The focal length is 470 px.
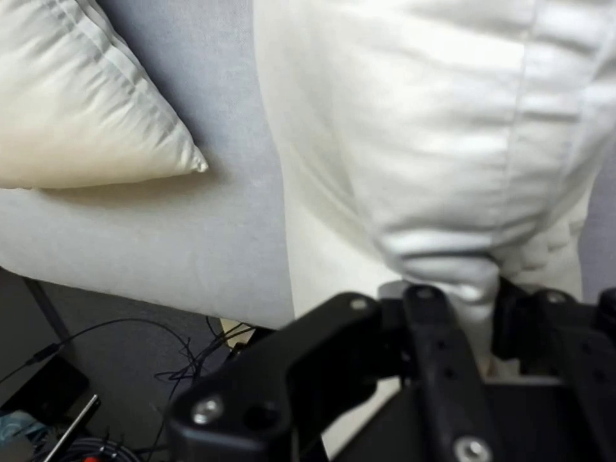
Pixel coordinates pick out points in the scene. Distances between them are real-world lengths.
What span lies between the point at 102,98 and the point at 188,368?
1356mm

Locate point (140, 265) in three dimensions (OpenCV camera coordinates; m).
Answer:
(-0.214, 0.045, 0.624)

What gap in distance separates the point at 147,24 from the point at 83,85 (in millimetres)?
94

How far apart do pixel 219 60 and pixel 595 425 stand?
1.376ft

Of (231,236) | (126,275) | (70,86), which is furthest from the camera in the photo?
(126,275)

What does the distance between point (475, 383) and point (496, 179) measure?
0.05 meters

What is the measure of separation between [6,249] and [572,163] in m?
0.75

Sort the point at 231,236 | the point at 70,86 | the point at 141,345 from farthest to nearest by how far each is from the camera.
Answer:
the point at 141,345
the point at 231,236
the point at 70,86

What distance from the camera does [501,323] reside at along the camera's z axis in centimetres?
12.7

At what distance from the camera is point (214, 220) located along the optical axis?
1.760 feet

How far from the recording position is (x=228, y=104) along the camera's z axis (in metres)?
0.45

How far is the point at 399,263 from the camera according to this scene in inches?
5.41

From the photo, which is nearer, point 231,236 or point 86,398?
point 231,236

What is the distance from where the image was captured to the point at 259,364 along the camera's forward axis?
0.10m

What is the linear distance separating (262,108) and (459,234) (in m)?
0.34

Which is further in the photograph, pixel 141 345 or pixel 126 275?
pixel 141 345

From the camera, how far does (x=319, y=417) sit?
0.11m

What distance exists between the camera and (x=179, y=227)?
56.2cm

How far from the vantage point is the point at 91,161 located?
16.50 inches

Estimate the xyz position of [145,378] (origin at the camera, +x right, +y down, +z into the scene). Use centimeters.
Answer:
(-57.4, 52.4, 172.7)

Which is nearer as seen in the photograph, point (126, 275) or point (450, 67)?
point (450, 67)

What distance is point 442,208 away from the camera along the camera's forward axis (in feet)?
0.40

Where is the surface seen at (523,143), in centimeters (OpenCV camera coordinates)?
(5.2, -2.1, 11.0)
